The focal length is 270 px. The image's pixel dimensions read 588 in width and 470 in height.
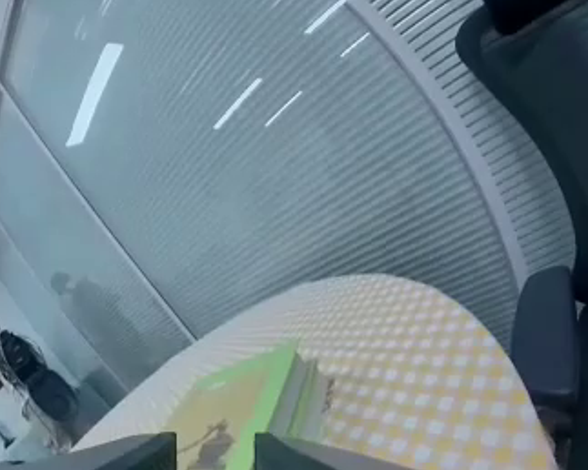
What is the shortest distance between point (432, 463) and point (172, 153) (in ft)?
2.903

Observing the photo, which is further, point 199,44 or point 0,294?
point 0,294

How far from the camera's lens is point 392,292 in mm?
377

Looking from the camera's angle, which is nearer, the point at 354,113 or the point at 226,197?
the point at 354,113

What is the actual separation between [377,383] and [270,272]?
614 millimetres

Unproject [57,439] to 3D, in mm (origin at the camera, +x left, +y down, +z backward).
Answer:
(1677, 1471, -1138)

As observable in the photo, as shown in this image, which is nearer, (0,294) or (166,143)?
(166,143)

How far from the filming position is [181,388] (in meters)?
0.483

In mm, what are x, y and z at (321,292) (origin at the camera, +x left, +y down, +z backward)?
(-56, 111, -545)

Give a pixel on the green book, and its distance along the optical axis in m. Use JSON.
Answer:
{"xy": [213, 465], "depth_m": 0.138}

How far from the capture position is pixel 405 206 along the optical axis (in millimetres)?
662

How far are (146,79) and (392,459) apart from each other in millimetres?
975

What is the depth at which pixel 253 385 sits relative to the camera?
21.7 centimetres

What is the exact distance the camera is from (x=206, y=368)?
0.513 meters

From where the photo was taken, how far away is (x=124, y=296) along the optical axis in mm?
1100

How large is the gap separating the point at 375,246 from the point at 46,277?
1.944 m

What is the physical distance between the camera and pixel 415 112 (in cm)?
59.2

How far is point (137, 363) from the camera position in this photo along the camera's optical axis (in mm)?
1301
